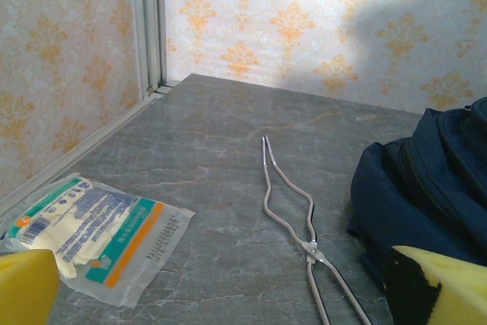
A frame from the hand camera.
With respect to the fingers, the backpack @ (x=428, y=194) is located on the right.
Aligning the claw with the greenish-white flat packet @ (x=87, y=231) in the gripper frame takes 0.098 m left and 0.096 m down.
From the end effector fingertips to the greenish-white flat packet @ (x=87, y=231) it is 0.185 m.
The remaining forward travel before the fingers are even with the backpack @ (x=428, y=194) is 0.106 m.
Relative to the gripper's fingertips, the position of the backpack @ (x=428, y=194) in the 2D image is higher.
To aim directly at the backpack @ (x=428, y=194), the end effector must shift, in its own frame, down.
